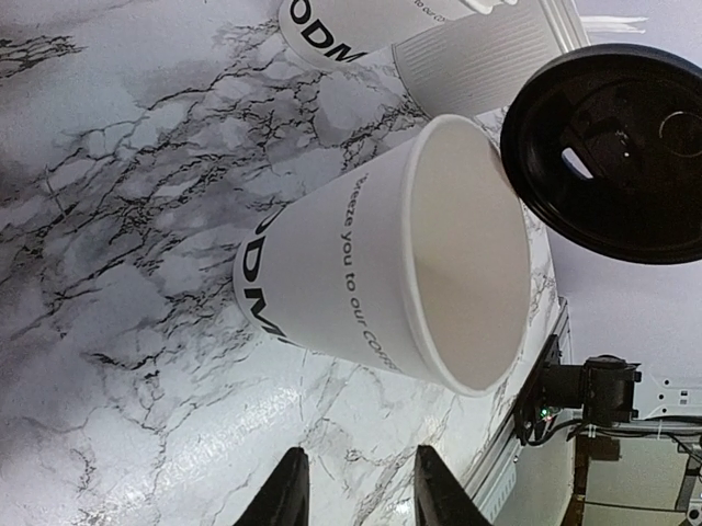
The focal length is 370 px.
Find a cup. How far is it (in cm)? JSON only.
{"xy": [396, 269], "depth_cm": 8.2}
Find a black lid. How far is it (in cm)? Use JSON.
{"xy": [600, 147], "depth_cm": 10.5}
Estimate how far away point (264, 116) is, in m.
0.185
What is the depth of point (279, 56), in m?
0.194
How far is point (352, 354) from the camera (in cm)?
11.5
